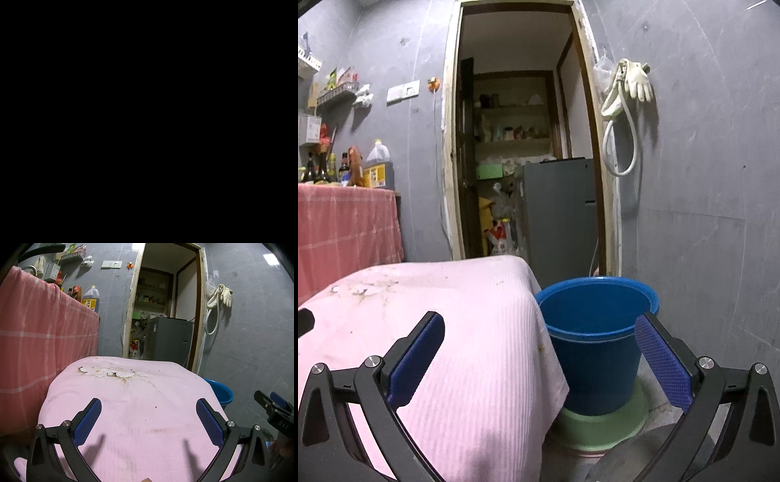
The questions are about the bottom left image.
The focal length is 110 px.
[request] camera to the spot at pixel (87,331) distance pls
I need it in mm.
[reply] approximately 514 mm
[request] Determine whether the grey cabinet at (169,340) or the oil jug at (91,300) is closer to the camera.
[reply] the oil jug
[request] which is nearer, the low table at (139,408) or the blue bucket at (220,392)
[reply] the low table
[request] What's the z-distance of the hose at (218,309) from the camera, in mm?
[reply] approximately 782 mm
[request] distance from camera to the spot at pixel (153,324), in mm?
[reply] approximately 1382 mm
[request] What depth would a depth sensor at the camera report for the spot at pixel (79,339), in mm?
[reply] approximately 436 mm
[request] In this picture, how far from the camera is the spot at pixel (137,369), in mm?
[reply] approximately 387 mm
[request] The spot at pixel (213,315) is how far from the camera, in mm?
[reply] approximately 923 mm
